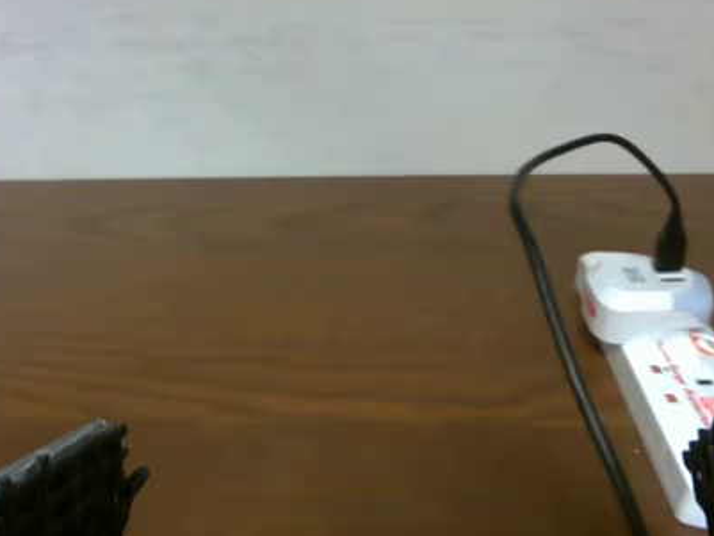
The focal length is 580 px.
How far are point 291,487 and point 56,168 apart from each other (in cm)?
50.0

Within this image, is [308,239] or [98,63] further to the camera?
[98,63]

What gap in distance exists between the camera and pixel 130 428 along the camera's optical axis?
339 mm

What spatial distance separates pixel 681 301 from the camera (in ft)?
1.029

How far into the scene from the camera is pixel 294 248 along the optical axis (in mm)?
499

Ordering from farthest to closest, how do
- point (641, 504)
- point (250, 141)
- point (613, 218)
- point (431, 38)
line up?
point (250, 141) > point (431, 38) > point (613, 218) > point (641, 504)

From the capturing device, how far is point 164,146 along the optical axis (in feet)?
2.018

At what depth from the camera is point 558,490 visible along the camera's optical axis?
0.274 metres

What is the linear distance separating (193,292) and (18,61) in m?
0.325

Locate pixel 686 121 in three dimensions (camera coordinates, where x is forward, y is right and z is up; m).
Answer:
(0.551, 0.329, 0.146)

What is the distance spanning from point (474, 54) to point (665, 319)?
329 millimetres

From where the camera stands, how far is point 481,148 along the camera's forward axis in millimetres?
587

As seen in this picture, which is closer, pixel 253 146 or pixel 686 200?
pixel 686 200

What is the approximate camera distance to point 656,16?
0.506 metres

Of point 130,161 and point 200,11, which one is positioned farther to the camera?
point 130,161

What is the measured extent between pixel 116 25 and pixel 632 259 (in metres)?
0.500

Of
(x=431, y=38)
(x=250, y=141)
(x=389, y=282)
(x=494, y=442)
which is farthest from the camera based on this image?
(x=250, y=141)

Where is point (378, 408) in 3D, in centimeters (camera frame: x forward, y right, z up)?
(33.3, 1.3, -8.1)

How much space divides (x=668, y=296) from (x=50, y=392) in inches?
14.79

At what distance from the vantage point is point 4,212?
615 mm

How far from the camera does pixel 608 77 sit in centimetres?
53.8

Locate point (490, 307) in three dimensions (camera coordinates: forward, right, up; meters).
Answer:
(0.403, 0.095, -0.028)

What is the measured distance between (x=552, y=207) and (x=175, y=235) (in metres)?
0.346
